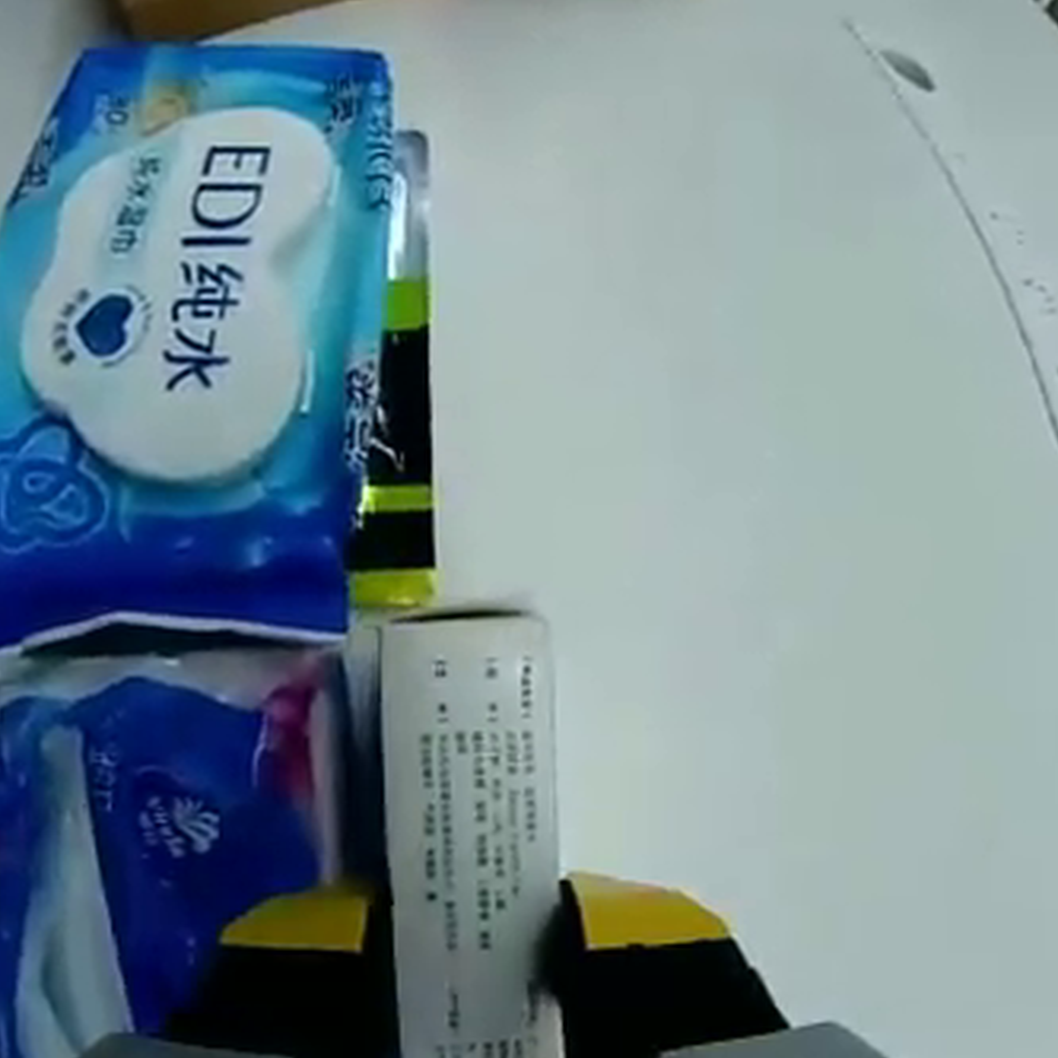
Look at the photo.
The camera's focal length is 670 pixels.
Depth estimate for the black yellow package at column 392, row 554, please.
16.8 cm

